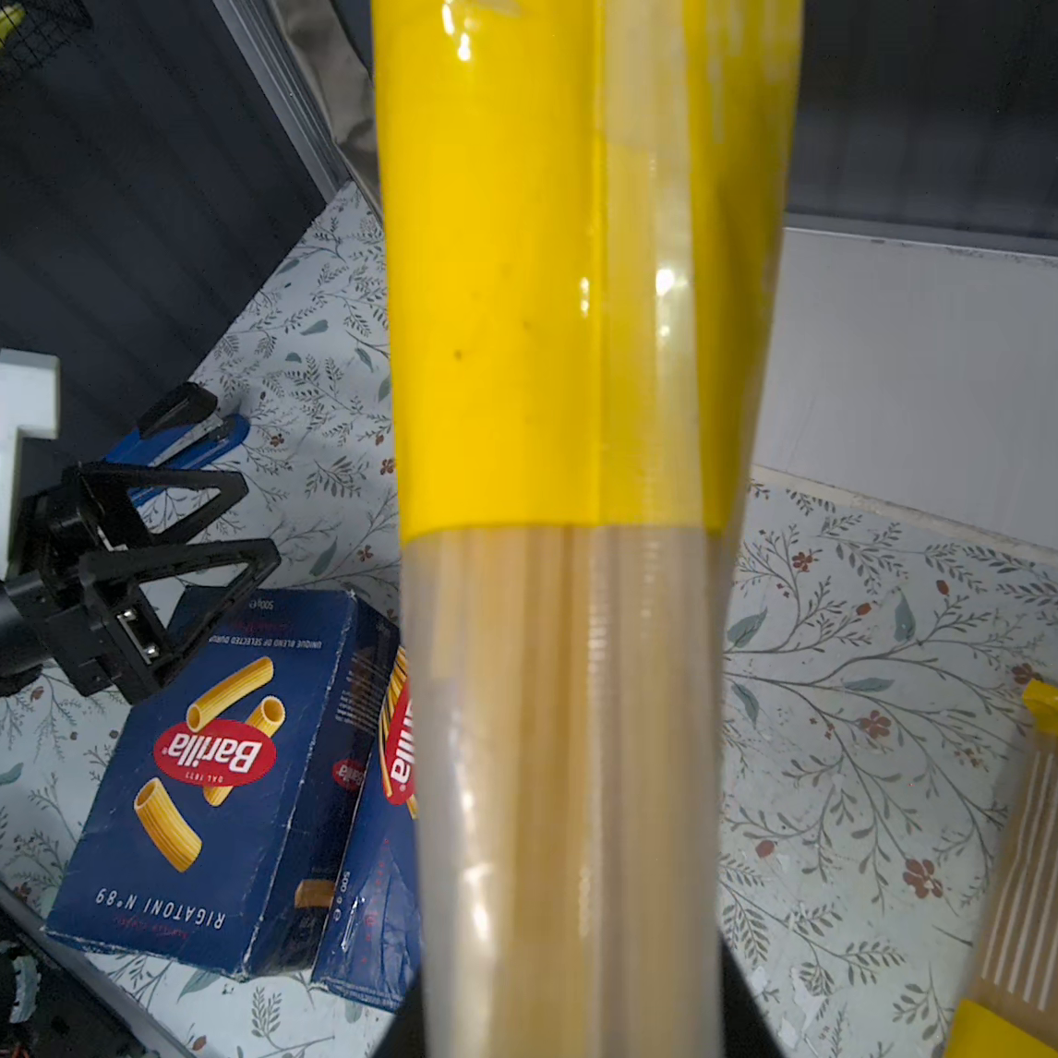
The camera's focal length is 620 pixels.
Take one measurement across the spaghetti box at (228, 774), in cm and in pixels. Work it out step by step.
Physical span ~ 15.7 cm
Opposite edges: (119, 738), (351, 816)
Apparent span = sqrt((351 - 119)**2 + (816 - 738)**2) = 245 px
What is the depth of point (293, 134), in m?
0.741
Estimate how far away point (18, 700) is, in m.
0.507
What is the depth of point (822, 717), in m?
0.375
